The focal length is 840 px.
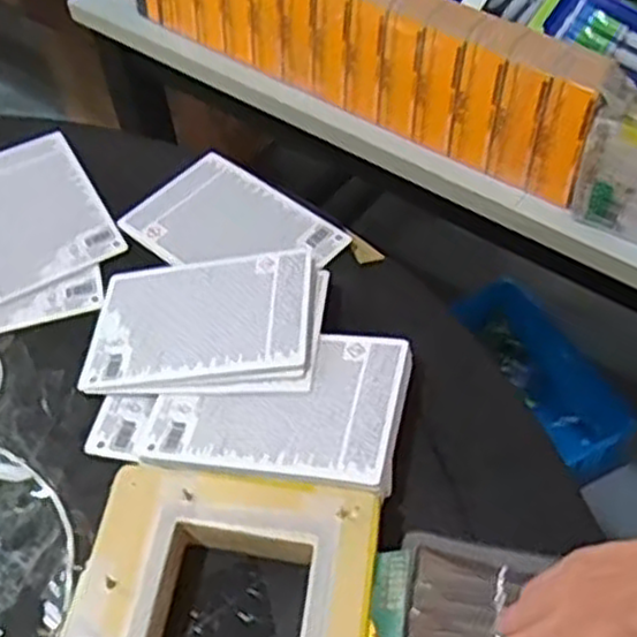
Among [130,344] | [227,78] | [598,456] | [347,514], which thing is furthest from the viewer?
[598,456]

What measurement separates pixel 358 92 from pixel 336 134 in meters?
0.044

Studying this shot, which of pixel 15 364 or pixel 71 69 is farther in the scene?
pixel 71 69

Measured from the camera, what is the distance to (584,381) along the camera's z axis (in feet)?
4.860

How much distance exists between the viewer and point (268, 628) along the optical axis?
19.97 inches

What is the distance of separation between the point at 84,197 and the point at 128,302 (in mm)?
129

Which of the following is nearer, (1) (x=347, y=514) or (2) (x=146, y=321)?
(1) (x=347, y=514)

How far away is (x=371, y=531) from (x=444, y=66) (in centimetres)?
39.5

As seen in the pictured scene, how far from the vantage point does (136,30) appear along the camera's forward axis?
902 mm

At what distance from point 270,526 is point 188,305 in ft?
0.658

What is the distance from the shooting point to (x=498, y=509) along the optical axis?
55.2 centimetres

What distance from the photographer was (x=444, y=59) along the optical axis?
690 millimetres

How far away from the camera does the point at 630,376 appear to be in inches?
59.38

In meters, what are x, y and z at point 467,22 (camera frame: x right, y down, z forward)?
(0.120, -0.239, 0.671)

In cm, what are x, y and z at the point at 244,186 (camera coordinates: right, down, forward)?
(-6.5, -11.7, 73.7)

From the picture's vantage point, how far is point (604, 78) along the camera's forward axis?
2.076 feet

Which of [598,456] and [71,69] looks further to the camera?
[71,69]

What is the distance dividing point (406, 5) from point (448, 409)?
34.7 centimetres

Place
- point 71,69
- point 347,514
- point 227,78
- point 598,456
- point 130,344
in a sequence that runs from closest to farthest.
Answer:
point 347,514
point 130,344
point 227,78
point 598,456
point 71,69

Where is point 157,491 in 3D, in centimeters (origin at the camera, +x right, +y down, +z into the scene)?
(-10.1, 10.8, 52.6)

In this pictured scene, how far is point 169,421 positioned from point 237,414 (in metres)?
0.048

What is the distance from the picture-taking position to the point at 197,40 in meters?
0.872

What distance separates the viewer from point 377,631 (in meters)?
0.467
